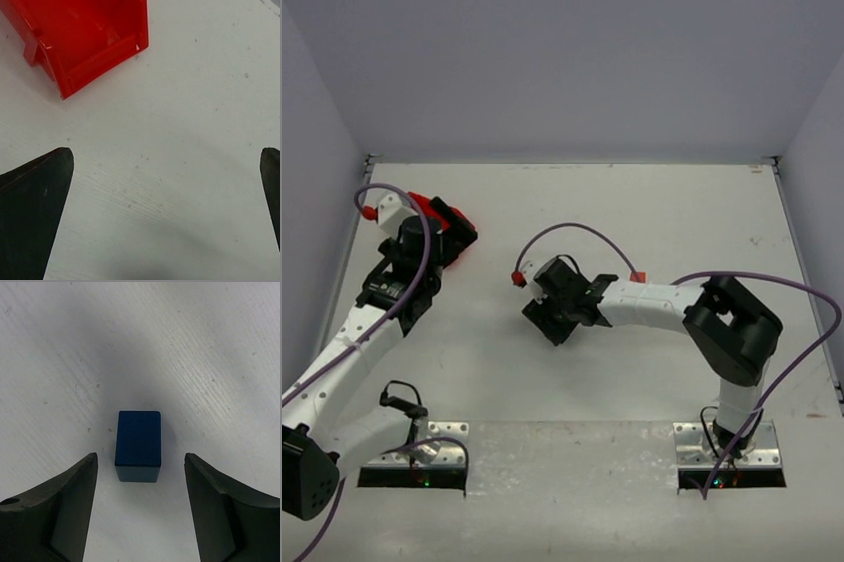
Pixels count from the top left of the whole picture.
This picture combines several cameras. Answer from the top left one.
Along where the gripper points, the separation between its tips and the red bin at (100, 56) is 18.2 cm.
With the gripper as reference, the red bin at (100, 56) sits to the left.
